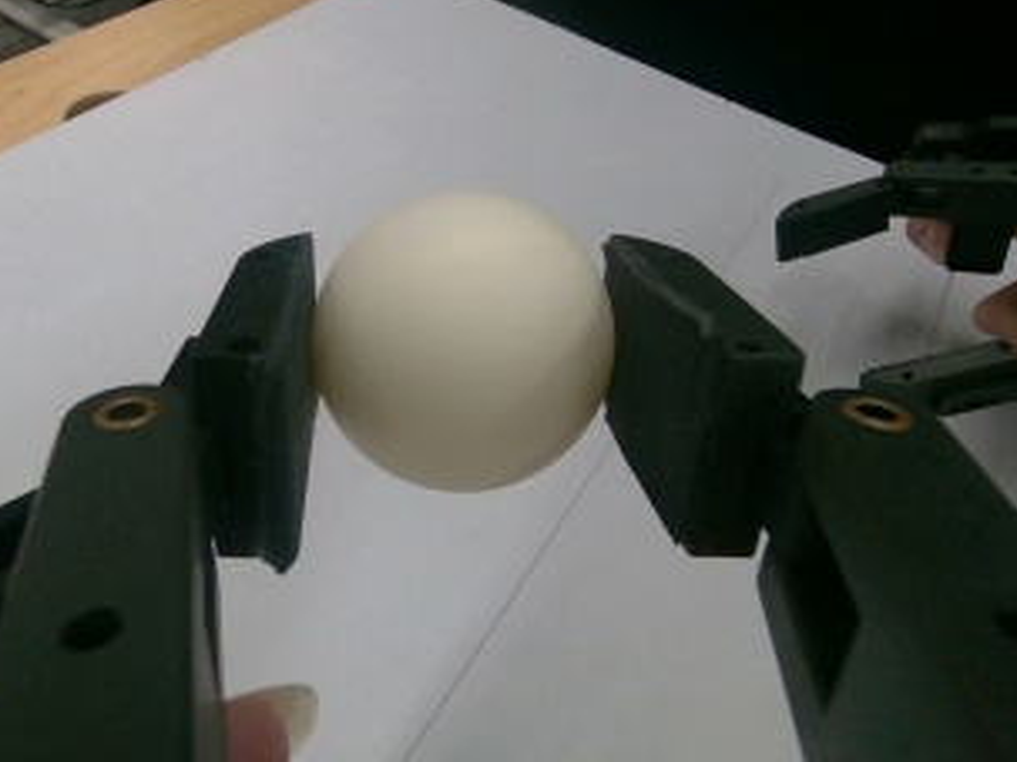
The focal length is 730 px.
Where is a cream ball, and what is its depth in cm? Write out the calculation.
Location: (464, 330)
Edge pixels: (329, 409), (596, 275)
Size in pixels = sqrt((596 - 329)**2 + (409 - 275)**2) = 299 px
True size ~ 4.4 cm
Depth = focal length * true size / size in pixels = 730 * 4.4 / 299 = 10.7 cm
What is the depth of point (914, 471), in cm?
6.8
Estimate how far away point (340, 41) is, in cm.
44.0
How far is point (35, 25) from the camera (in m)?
1.63
